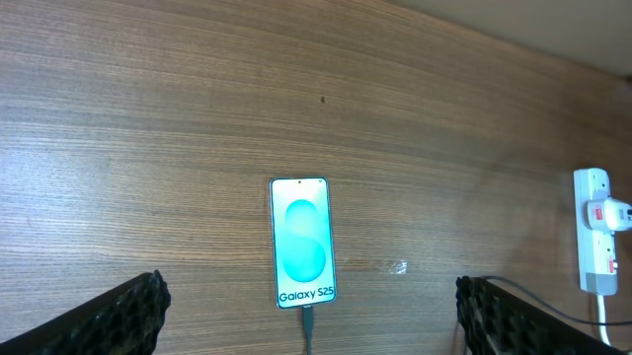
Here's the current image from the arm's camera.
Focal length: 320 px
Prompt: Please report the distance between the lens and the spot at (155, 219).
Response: 0.330 m

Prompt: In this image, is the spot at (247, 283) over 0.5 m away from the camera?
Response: No

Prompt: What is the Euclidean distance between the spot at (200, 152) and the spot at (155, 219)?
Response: 0.085 m

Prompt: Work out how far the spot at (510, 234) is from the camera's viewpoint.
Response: 0.484 m

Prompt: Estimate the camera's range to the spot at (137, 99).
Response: 0.341 m

